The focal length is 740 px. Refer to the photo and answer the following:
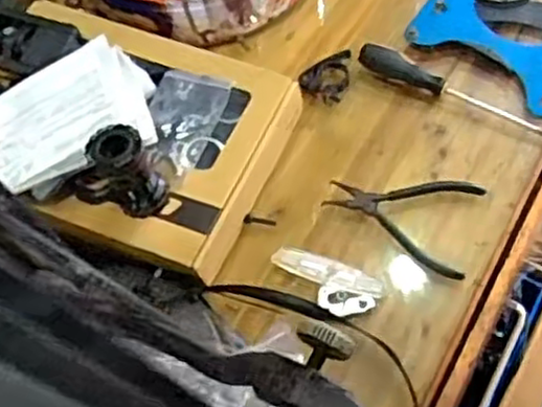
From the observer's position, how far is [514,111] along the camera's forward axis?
77.5cm

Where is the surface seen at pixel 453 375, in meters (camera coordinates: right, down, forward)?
(0.177, 0.167, 0.711)

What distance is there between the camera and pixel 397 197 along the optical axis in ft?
2.442

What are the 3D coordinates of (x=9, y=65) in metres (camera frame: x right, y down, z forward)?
(-0.261, -0.143, 0.819)

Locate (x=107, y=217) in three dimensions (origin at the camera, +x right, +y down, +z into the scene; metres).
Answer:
(-0.147, 0.012, 0.734)

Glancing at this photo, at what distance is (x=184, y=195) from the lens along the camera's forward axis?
73.6cm

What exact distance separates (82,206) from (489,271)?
39.5 cm

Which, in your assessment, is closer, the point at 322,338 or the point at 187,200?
the point at 322,338

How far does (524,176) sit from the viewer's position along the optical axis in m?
0.761

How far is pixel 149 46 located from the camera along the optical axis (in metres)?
0.823

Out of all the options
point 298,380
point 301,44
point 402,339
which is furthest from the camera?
point 301,44

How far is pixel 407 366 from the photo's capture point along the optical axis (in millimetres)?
691

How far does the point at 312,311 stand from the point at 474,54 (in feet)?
1.141

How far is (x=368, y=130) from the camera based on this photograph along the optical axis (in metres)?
0.807

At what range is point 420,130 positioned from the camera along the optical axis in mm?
800

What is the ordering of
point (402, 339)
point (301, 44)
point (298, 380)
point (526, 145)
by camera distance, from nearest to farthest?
1. point (298, 380)
2. point (402, 339)
3. point (526, 145)
4. point (301, 44)

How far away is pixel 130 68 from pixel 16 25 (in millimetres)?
149

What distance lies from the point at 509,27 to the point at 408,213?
260 mm

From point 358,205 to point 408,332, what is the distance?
13.7 cm

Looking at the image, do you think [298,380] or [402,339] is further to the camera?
[402,339]

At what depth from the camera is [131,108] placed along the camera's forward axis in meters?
0.729

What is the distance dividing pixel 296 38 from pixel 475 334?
1.326 ft

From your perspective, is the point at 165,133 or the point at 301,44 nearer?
the point at 165,133
